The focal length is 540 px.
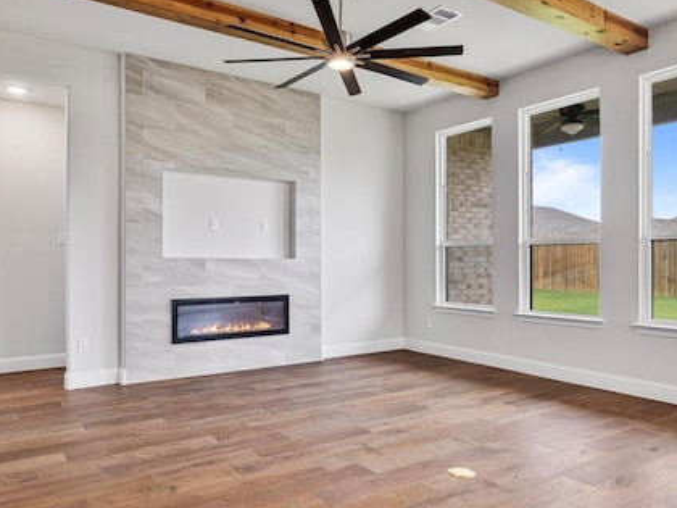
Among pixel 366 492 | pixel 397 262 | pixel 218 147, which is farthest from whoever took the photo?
pixel 397 262

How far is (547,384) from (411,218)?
275 centimetres

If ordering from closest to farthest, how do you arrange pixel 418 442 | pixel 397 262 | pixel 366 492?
pixel 366 492, pixel 418 442, pixel 397 262

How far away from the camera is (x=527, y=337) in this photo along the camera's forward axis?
17.2 ft

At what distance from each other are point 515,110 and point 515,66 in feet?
1.46

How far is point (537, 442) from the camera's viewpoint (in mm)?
3228

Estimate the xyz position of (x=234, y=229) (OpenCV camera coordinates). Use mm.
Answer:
(-1078, -251, 5667)

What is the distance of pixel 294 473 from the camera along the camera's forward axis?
282cm

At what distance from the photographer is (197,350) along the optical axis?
5.30 m

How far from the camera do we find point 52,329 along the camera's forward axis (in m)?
5.76

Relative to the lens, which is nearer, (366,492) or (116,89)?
(366,492)

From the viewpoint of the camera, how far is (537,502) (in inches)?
95.7

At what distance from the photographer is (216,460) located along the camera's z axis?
9.92 ft

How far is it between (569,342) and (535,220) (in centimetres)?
125

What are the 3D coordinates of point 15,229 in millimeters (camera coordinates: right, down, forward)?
(-3283, -244, 5612)

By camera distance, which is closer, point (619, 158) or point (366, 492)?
point (366, 492)

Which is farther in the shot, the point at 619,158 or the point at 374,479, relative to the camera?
the point at 619,158

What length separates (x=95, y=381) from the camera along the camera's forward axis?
16.0 feet

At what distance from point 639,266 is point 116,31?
15.4 ft

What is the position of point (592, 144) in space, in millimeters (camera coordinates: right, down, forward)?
(2326, -1002, 4853)

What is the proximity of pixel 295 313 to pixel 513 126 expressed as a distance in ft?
9.87

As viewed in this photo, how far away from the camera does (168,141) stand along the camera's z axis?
5210 millimetres

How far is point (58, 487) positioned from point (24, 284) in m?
3.57
